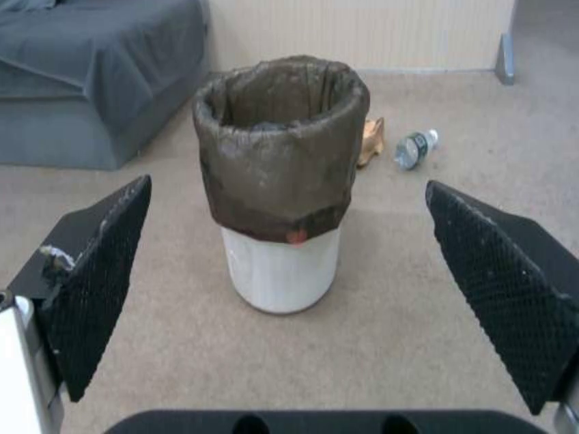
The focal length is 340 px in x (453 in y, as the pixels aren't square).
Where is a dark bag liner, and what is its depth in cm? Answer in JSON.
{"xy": [275, 145], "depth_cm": 39.9}
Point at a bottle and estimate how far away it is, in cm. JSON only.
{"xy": [416, 145], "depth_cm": 81.0}
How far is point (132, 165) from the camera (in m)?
0.97
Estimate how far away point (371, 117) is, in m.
1.08
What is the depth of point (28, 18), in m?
1.09
